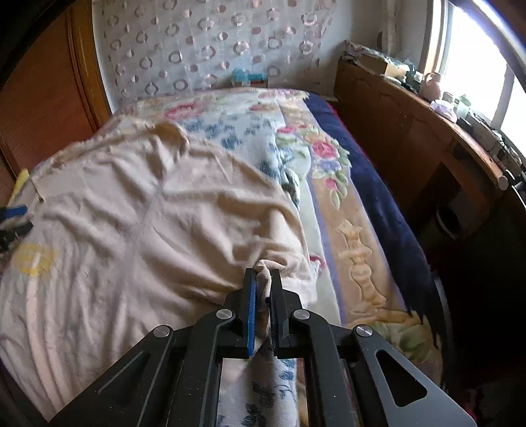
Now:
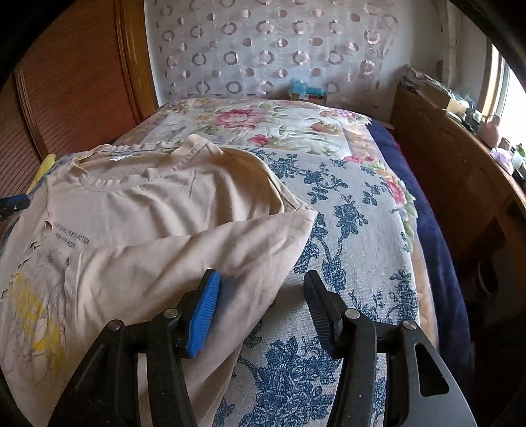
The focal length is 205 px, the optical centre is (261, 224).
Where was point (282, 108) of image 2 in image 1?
[223, 96]
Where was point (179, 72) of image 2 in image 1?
[128, 78]
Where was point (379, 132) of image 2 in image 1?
[316, 104]
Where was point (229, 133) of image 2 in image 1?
hidden
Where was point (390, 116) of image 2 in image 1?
[333, 90]
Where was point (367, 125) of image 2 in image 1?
[304, 99]
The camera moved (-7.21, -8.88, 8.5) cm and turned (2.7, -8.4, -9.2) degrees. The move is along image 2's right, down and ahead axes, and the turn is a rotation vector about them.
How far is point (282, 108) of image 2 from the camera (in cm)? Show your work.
In image 1: (223, 96)
Lens distortion: too large to triangulate
Estimated depth: about 100.7 cm
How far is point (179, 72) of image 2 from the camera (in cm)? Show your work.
In image 1: (128, 78)
Lens distortion: too large to triangulate
Estimated depth: about 144.7 cm
